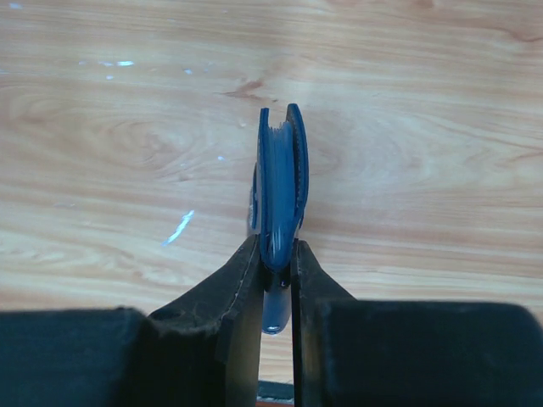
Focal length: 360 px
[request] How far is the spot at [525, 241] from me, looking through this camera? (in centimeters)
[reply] 22.3
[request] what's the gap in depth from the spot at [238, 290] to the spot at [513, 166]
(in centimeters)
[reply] 12.0
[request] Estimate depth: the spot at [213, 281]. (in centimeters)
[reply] 9.9
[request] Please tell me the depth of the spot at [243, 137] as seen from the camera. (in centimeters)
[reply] 22.5
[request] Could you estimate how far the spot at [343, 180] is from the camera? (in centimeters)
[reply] 22.5
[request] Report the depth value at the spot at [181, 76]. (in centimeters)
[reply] 22.0
